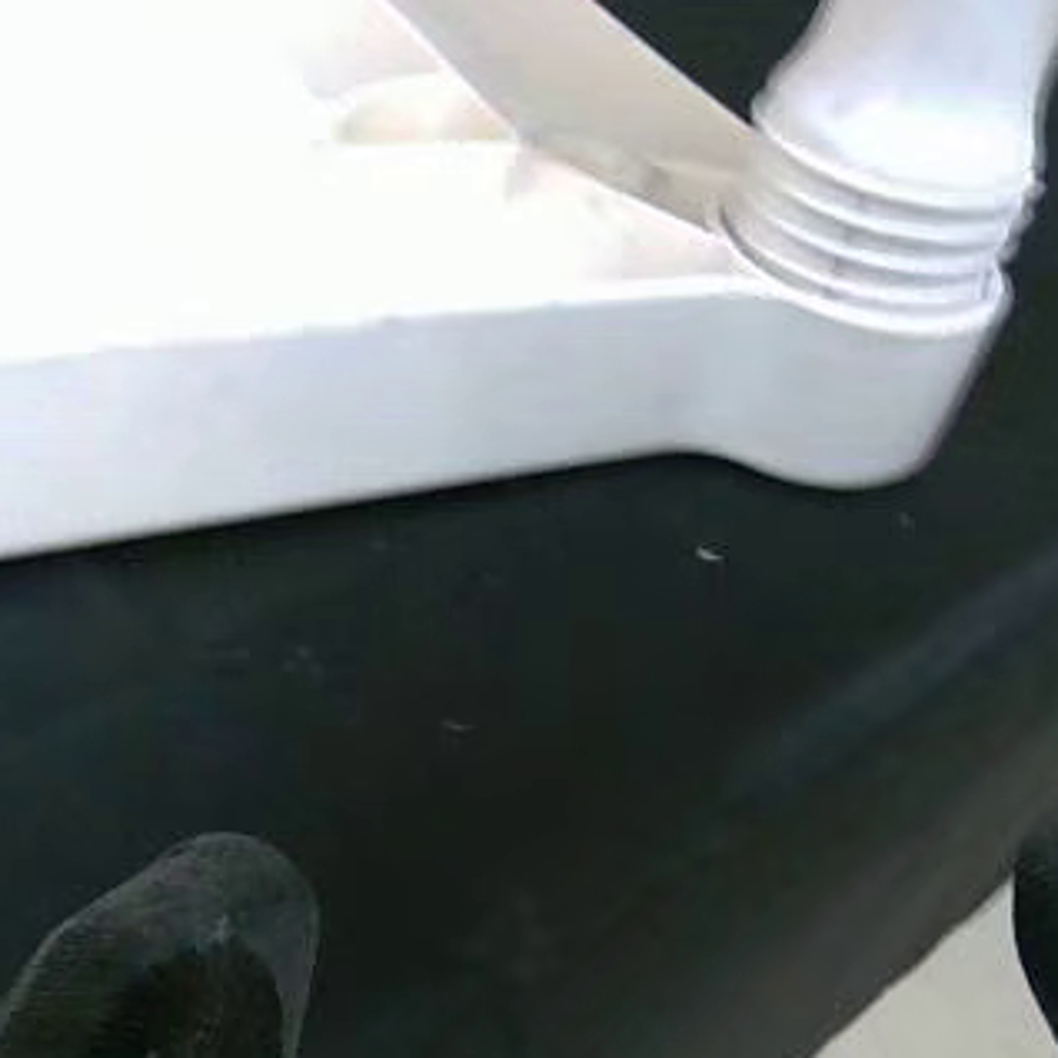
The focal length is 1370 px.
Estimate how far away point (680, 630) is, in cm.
27.7
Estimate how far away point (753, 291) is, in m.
0.261
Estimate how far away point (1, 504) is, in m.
0.232
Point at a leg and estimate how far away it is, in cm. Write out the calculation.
Pixel: (903, 181)
Edge pixels: (778, 73), (1040, 137)
Size in the image = √((1040 − 778)² + (137 − 73)²) = 270 px
Actual size ≈ 5.2 cm
Distance from the camera = focal length × actual size / size in the image = 1370 × 5.2 / 270 = 26.4 cm
